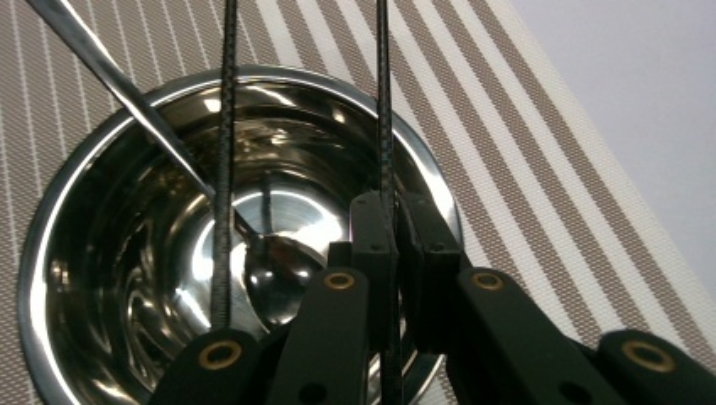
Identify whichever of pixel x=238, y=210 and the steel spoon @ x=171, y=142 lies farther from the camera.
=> pixel x=238, y=210
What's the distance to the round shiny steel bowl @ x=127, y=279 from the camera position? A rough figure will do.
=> 0.14 meters
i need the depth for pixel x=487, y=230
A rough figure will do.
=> 0.18 meters
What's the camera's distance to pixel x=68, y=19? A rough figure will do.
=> 0.12 meters
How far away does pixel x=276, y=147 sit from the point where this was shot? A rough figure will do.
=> 0.16 meters
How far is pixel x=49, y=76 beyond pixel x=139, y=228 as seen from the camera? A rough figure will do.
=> 0.05 meters
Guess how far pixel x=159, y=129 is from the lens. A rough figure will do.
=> 0.13 meters
